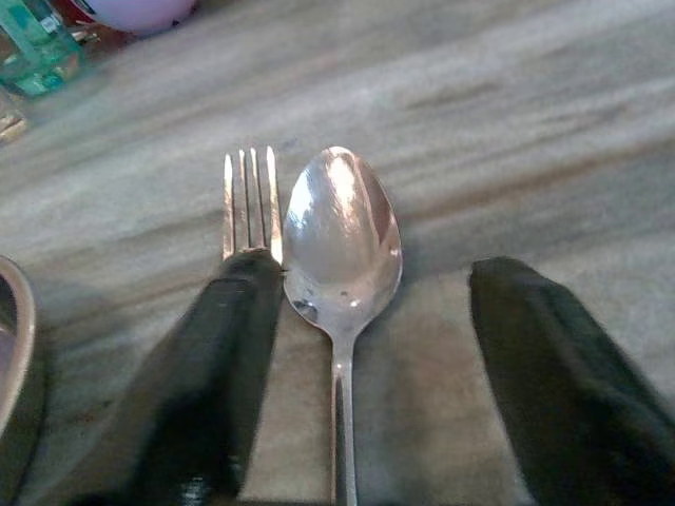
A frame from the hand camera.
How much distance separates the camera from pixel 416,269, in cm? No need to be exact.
Estimated at 13 centimeters.
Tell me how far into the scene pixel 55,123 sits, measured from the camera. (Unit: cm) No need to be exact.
Maybe 28 centimeters.
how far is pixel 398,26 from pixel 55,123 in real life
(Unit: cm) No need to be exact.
About 23 centimeters apart.
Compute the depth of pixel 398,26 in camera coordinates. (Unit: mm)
254 millimeters from the camera.
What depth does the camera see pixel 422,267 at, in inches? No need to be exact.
5 inches from the camera.
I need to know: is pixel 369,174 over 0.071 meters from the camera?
Yes
